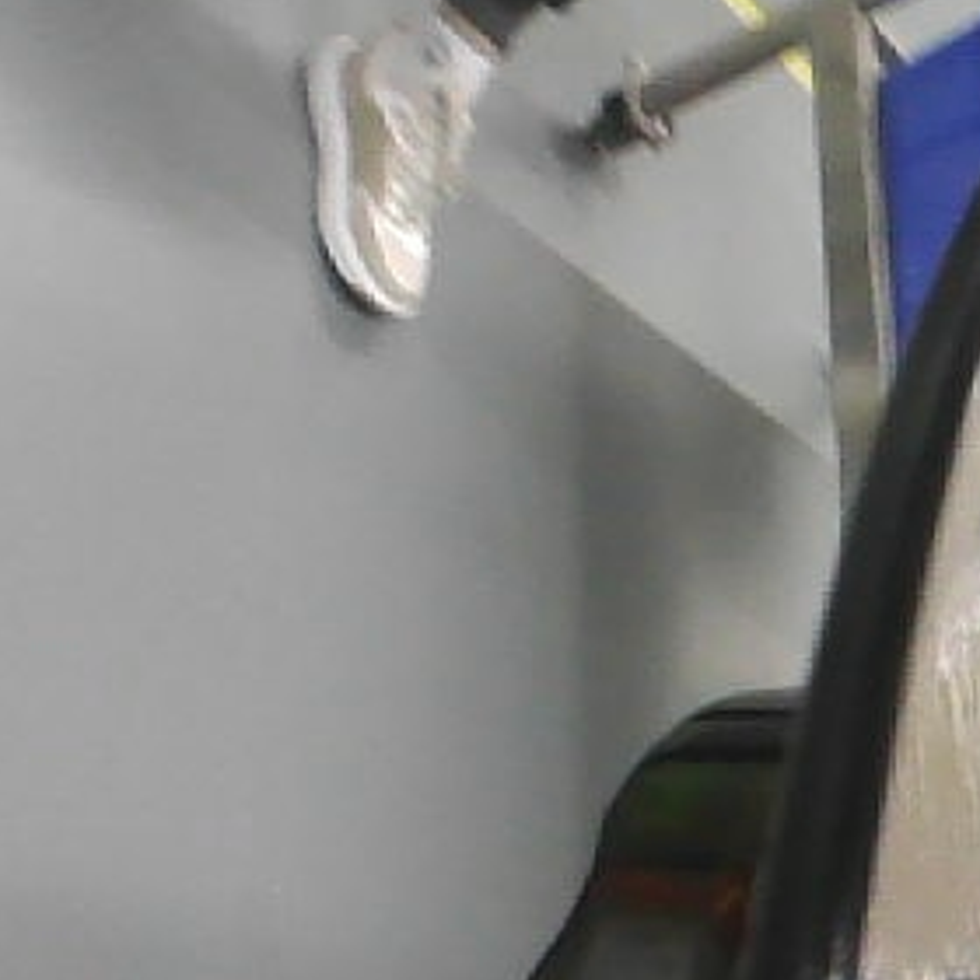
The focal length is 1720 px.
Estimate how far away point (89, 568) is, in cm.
126.3
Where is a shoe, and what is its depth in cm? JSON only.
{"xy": [393, 124], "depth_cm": 156.8}
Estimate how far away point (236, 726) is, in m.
1.351
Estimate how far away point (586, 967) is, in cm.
12.3
